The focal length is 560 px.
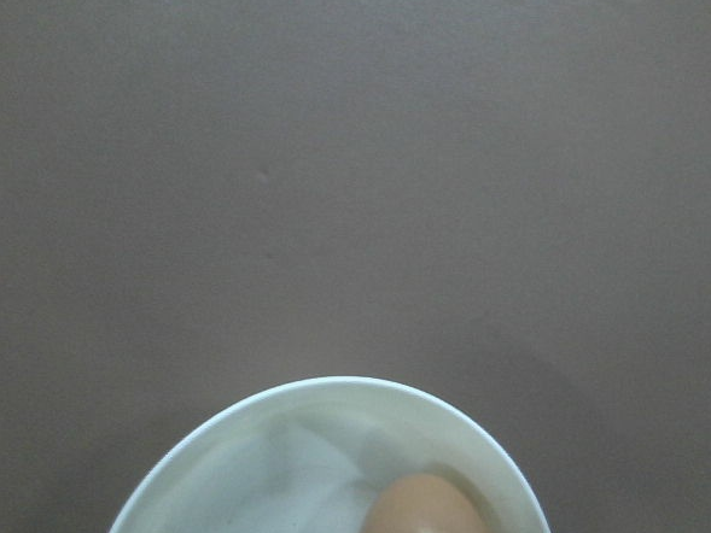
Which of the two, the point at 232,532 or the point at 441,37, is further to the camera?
the point at 441,37

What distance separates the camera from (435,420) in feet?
0.54

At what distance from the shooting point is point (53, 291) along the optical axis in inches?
6.94

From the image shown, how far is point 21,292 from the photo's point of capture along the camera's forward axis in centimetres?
17.4

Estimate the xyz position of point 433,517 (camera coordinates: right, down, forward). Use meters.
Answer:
(0.022, 0.072, 0.158)

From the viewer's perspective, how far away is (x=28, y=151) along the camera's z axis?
0.594 ft

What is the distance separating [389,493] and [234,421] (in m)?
0.05

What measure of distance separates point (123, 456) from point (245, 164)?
104 mm

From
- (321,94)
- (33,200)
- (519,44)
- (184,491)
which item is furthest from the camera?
(519,44)

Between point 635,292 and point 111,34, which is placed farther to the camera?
point 635,292

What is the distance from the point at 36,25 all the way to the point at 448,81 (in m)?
0.15

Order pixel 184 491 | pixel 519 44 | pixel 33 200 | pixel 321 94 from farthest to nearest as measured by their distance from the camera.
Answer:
1. pixel 519 44
2. pixel 321 94
3. pixel 33 200
4. pixel 184 491

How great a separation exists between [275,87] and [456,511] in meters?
0.15

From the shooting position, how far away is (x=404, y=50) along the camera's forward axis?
22.0cm

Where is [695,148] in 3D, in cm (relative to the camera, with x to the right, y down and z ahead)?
(14.8, -5.1, 24.7)

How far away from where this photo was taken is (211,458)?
6.60 inches

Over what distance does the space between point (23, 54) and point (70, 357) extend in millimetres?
102

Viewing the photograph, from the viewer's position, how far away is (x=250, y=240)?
194 millimetres

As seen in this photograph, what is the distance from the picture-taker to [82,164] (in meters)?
0.18

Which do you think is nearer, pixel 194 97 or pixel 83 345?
pixel 83 345

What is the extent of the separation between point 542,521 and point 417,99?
0.15 meters

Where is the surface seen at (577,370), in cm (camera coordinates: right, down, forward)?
(8.5, 4.0, 21.6)

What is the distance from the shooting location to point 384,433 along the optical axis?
18.6 cm
